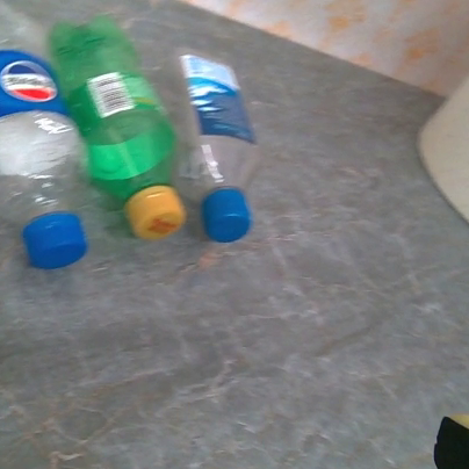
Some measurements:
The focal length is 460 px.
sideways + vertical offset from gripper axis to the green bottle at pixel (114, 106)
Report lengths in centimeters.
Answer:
Left 5.4 cm; up 4.5 cm.
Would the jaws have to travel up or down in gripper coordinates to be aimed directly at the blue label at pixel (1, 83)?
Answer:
Up.
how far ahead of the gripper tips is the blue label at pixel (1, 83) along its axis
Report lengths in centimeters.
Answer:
18.0 cm.
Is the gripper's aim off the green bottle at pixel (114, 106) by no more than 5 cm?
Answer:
No.
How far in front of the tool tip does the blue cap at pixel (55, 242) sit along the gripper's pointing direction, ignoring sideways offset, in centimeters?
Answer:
13.8 cm.
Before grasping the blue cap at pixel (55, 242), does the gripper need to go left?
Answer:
Yes.
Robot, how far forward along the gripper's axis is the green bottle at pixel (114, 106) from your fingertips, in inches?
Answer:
7.9 in.
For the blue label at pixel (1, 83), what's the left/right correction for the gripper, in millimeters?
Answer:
Left 107 mm.
